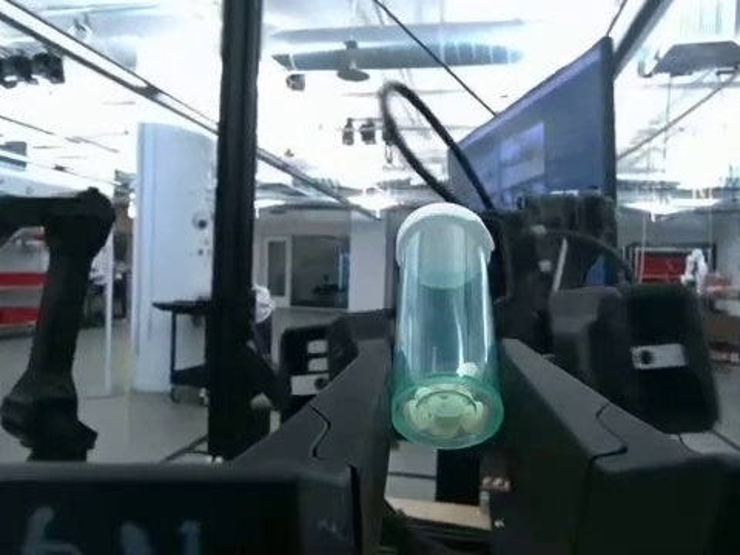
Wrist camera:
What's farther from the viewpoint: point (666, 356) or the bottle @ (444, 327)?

point (666, 356)

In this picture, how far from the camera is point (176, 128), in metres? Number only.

3.93

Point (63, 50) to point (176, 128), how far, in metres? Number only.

0.86

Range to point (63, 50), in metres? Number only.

3.53

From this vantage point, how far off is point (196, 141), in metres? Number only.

4.00

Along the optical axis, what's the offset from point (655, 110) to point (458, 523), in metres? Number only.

-3.41

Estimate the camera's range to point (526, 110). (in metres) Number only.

0.86

